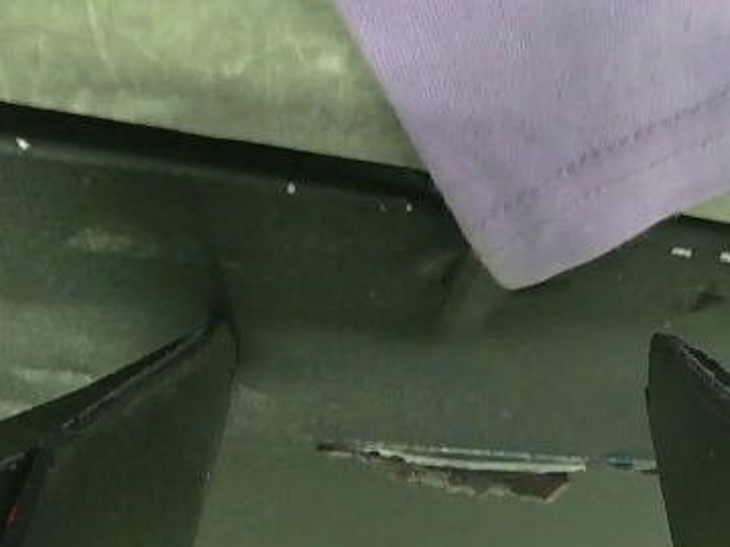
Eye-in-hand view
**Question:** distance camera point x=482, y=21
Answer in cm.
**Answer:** 11.5

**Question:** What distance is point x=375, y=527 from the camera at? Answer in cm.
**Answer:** 20.0

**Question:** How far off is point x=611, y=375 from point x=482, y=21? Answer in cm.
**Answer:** 8.6

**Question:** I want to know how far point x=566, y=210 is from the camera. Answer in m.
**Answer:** 0.136

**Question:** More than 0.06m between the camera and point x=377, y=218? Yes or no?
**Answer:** yes

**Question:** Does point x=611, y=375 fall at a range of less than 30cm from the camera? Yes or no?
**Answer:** yes

